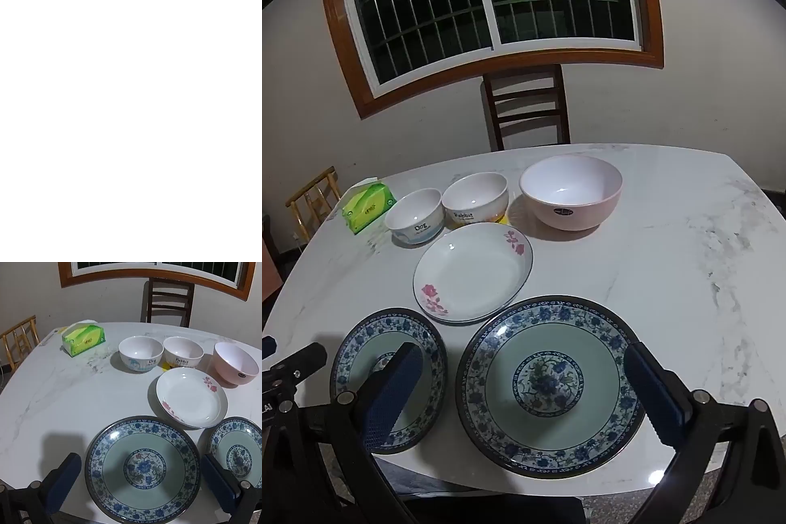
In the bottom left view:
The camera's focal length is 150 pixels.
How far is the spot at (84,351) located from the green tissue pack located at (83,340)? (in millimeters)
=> 45 millimeters
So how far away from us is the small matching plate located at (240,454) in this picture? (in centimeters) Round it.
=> 22 centimeters or so.
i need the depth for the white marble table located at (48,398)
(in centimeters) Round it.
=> 34 centimeters, roughly.
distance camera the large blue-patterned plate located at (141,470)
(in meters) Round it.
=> Around 0.22 meters.
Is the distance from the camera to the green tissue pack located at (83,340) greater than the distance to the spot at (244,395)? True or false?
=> true
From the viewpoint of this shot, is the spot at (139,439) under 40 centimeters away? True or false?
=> true
